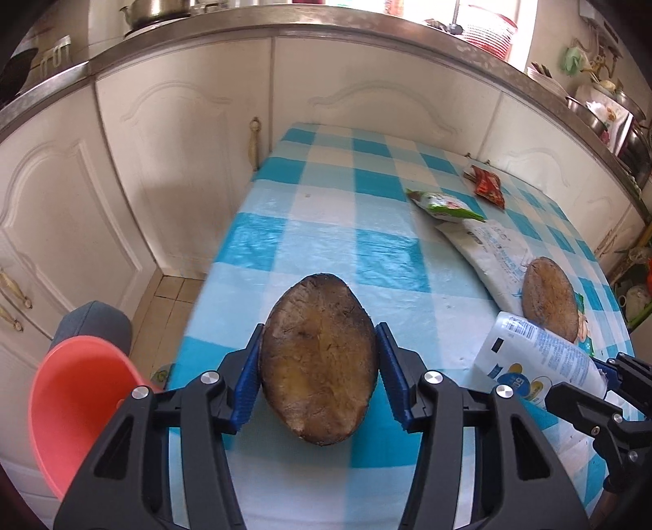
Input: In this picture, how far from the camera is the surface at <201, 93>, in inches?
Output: 12.8 in.
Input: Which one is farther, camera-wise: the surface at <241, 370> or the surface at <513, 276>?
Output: The surface at <513, 276>.
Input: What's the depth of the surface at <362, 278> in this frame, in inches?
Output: 6.6 in.
